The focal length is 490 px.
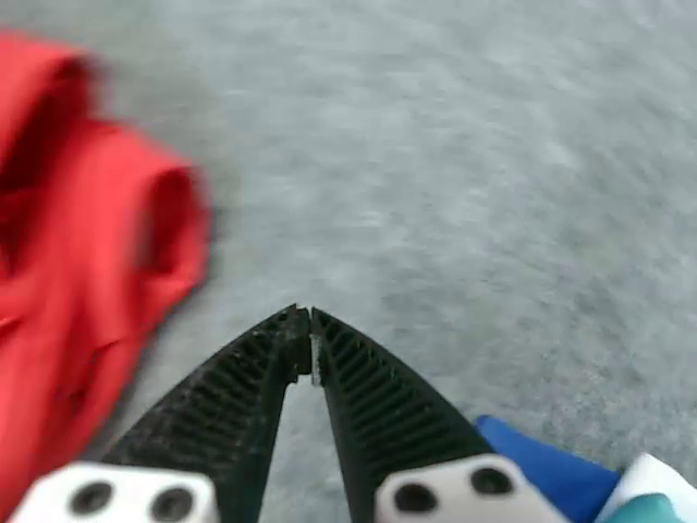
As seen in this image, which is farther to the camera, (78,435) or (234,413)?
(78,435)

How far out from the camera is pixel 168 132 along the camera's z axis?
0.16 meters

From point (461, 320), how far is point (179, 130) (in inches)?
4.56

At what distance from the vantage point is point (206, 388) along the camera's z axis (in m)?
0.10

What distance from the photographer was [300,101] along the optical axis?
6.52 inches

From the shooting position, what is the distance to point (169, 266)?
15.6 centimetres

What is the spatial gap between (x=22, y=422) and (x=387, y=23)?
16.8 cm

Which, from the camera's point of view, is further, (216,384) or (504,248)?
(504,248)

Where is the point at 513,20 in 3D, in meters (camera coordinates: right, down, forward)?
(0.060, -0.082, 0.174)

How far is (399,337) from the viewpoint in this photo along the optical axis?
174 millimetres

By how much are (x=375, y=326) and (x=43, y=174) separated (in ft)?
0.37

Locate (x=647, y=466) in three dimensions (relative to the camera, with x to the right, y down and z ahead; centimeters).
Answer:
(11.0, 7.7, 17.8)

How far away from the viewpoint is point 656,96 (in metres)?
0.18

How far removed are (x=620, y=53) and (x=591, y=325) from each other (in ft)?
0.33

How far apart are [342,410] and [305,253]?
7.8 cm

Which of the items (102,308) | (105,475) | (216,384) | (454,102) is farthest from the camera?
(454,102)

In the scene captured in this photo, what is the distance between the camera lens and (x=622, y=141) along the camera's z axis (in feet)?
0.60

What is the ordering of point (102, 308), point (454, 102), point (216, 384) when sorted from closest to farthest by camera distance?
point (216, 384)
point (102, 308)
point (454, 102)

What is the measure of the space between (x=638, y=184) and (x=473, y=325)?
8.1 centimetres

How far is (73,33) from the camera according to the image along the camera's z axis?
15.6 centimetres

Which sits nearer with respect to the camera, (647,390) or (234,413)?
(234,413)

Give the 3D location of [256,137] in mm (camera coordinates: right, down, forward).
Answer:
(-28, -38, 164)

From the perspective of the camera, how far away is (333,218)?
169mm
